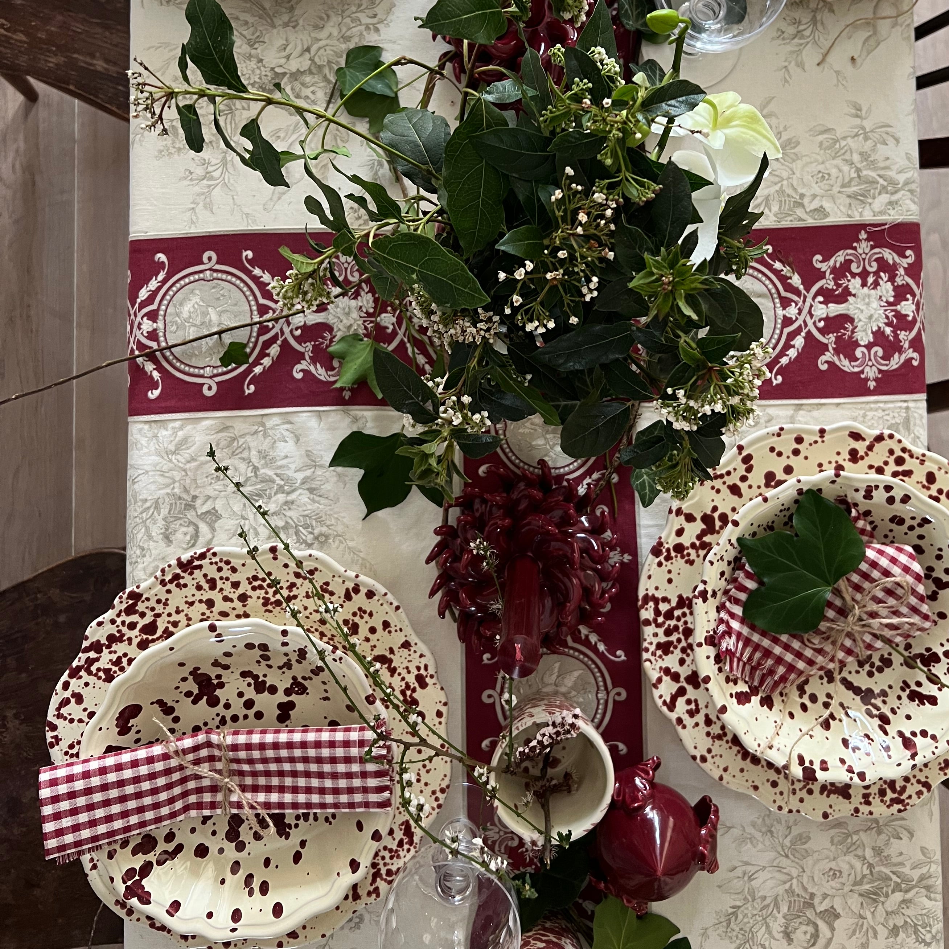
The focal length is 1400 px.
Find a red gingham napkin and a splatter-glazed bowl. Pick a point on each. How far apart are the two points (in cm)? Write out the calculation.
Red gingham napkin: pixel (185, 792), depth ≈ 96.9 cm
Splatter-glazed bowl: pixel (224, 844), depth ≈ 98.2 cm
Gap across the image ≈ 4.8 cm
Depth gap = 98.2 - 96.9 = 1.3 cm
Distance = √(gap across the image² + depth gap²) = √(4.8² + 1.3²) = 5.0 cm
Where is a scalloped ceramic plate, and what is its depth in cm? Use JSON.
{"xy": [686, 572], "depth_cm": 101.1}
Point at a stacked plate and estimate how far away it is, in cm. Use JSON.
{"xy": [869, 698], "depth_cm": 99.9}
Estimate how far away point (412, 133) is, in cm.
83.2
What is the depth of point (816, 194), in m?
1.055
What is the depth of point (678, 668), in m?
1.005
